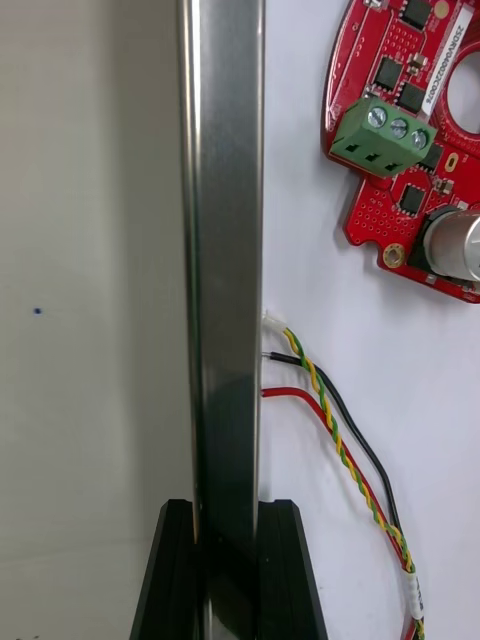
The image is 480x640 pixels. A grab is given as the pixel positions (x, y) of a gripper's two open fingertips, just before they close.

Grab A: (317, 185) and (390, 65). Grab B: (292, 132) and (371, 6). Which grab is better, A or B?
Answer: A

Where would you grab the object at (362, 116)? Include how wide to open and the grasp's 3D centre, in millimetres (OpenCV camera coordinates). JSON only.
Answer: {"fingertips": [[350, 198], [403, 83]], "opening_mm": 38, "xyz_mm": [47, -57, 126]}

